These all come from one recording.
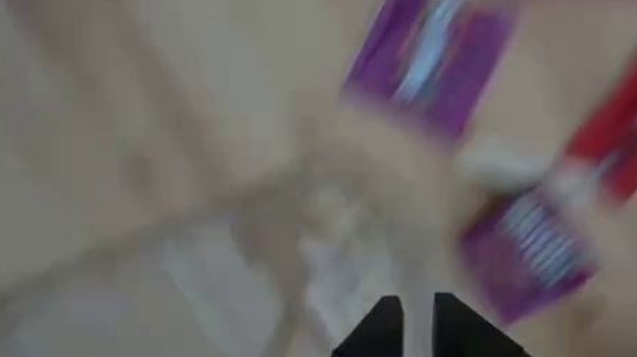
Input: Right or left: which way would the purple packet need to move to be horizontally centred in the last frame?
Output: left
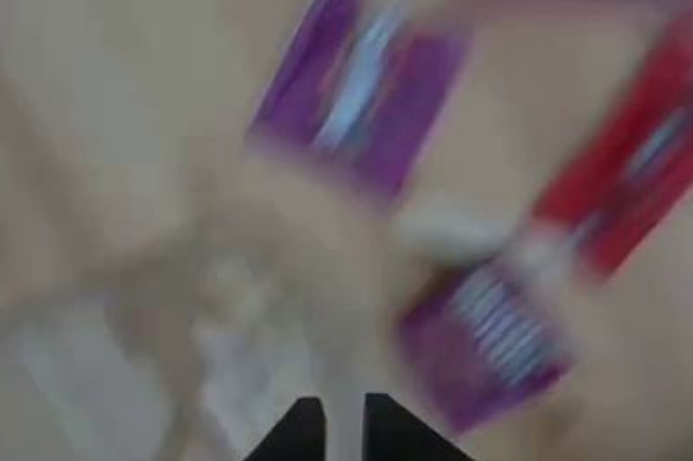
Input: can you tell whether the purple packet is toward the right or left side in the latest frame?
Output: right
